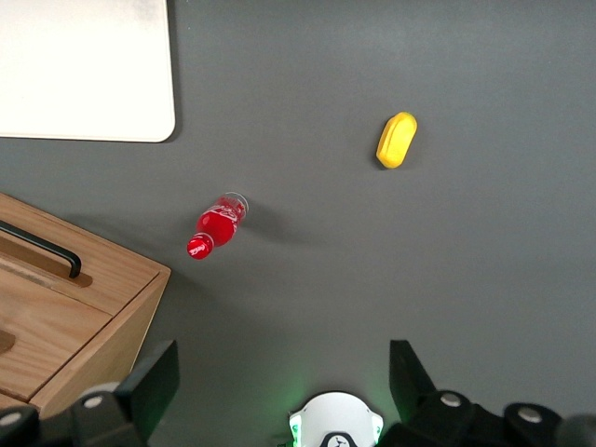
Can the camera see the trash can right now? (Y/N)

N.

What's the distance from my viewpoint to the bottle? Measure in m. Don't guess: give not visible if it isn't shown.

Approx. 0.480 meters.

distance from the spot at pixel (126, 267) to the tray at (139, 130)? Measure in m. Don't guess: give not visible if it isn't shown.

Approx. 0.221 meters.

